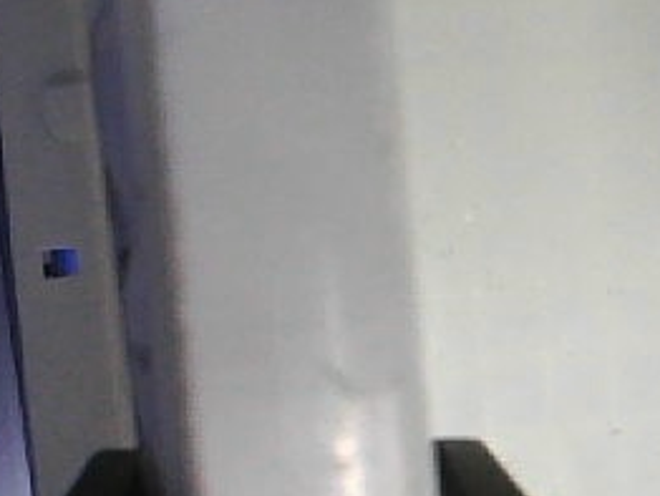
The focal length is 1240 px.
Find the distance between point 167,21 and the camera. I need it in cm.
8.9 centimetres.

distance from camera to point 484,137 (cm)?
31.4 centimetres.

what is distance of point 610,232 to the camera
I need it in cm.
32.2 centimetres.

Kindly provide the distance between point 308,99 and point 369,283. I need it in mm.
14 millimetres.

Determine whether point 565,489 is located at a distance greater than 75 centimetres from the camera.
No.

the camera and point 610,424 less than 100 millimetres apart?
No.

